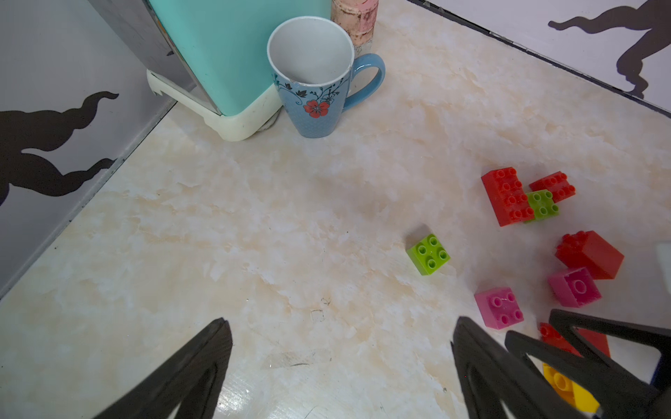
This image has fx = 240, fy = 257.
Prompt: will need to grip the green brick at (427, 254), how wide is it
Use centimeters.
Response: 3.5 centimeters.

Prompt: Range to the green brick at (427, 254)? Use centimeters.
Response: 25.1 centimeters.

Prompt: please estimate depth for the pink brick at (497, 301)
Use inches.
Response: 9.5 inches.

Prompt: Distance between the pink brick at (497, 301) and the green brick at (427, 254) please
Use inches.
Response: 3.2 inches.

